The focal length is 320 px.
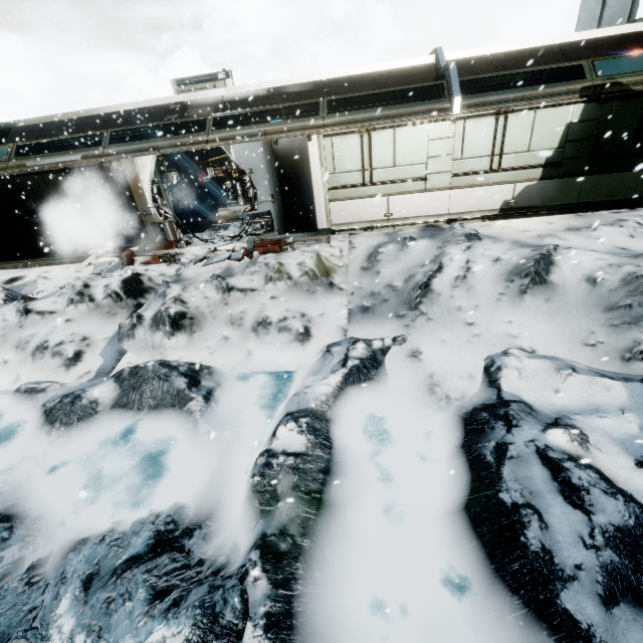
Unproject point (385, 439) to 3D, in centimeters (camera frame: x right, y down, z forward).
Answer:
(95, 175, 478)

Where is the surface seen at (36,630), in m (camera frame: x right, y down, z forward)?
(-2.47, 2.68, 2.79)

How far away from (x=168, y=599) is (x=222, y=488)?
137 cm

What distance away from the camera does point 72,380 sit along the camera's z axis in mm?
6480

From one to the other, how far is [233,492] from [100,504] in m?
1.90

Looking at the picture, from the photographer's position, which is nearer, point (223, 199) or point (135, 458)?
point (135, 458)

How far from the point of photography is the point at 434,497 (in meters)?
3.92

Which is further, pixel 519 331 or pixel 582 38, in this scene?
pixel 582 38

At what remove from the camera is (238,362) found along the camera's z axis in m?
6.50

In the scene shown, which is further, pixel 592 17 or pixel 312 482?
pixel 592 17

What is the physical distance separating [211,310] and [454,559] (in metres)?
6.22

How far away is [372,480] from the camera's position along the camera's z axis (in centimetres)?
415

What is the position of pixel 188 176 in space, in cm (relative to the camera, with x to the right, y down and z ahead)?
(-787, -858, 1900)

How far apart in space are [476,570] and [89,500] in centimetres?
490

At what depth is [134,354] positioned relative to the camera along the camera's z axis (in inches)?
275

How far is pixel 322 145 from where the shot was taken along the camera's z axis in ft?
30.8

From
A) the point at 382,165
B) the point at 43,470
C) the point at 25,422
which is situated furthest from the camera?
the point at 382,165

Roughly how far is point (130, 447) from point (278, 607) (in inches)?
142

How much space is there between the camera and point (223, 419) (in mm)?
5223

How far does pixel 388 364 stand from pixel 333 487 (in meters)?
2.53

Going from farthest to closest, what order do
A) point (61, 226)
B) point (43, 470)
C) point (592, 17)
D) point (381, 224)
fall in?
point (592, 17) → point (61, 226) → point (381, 224) → point (43, 470)

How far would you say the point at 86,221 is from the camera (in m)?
11.1

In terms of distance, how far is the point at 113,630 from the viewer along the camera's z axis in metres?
2.63
